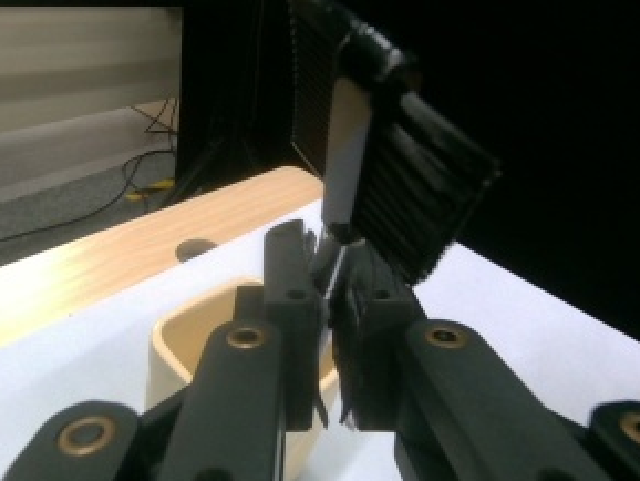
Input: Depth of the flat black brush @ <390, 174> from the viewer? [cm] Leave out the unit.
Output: 6.8
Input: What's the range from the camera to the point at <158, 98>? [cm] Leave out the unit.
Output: 173.6
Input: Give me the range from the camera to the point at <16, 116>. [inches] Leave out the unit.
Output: 51.8
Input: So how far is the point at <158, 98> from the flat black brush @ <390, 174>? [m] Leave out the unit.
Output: 1.853
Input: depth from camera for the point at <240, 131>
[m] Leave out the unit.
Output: 1.502
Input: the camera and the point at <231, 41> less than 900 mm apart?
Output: no
